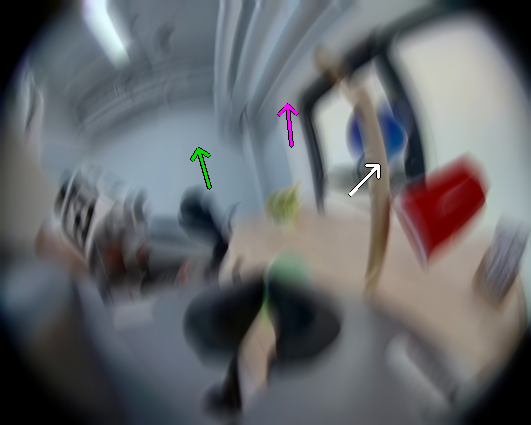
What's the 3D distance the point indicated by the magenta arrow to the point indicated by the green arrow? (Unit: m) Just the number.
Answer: 1.50
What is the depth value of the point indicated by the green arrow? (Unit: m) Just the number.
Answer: 1.75
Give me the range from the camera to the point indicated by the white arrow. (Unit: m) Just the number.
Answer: 0.09
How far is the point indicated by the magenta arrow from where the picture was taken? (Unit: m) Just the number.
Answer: 1.03
